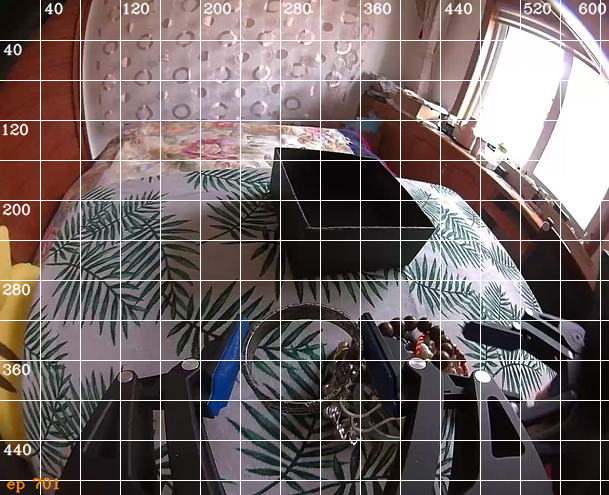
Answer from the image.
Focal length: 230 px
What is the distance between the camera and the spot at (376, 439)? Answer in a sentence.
It's about 4.7 inches away.
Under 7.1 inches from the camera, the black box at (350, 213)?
no
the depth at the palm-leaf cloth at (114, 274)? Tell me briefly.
Depth: 6.1 inches.
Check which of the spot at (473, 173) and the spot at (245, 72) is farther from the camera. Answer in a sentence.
The more distant is the spot at (245, 72).
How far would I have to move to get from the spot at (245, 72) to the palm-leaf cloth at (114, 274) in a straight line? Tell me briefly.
About 76.6 inches apart.
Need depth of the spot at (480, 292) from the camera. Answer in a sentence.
The camera is 9.2 inches from the spot at (480, 292).
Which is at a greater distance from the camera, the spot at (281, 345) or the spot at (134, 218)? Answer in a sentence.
I think the spot at (134, 218).
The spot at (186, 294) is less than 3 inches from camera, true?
no
